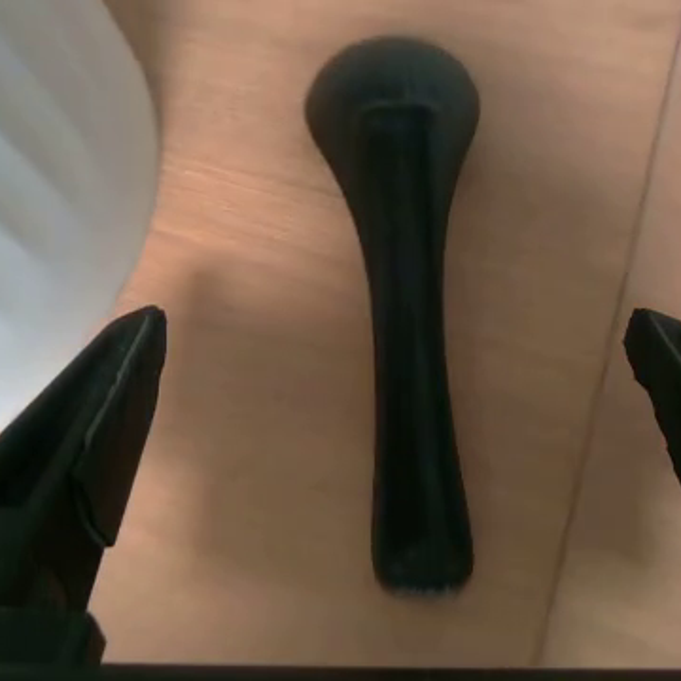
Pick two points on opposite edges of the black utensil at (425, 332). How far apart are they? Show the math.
Actual size: about 14.2 cm
Edge pixels: (382, 38), (463, 583)
Size in pixels = sqrt((463 - 382)^2 + (583 - 38)^2) = 551 px
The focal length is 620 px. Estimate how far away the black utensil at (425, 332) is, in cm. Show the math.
Depth = focal length * actual size / size in pixels = 620 * 14.2 / 551 = 16.0 cm
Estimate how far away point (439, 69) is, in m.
0.17
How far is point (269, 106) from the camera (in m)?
0.18
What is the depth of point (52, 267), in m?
0.15
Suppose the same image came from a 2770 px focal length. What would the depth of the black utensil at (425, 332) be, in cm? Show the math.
Depth = focal length * actual size / size in pixels = 2770 * 14.2 / 551 = 71.4 cm
